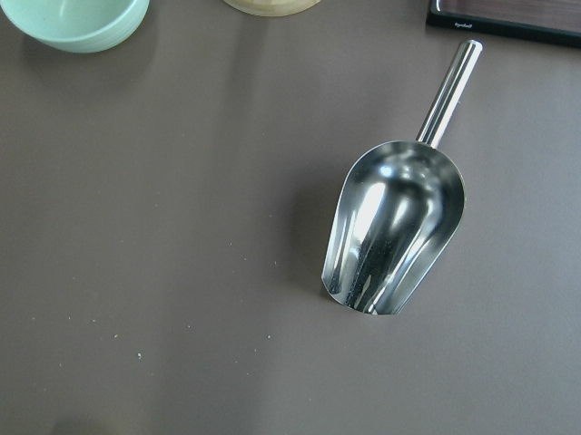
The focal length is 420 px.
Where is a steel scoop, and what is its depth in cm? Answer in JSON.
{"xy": [400, 207], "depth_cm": 35.5}
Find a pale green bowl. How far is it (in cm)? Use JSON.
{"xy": [77, 26], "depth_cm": 40.6}
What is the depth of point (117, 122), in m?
0.396
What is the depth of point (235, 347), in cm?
35.9
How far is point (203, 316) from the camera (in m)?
0.364
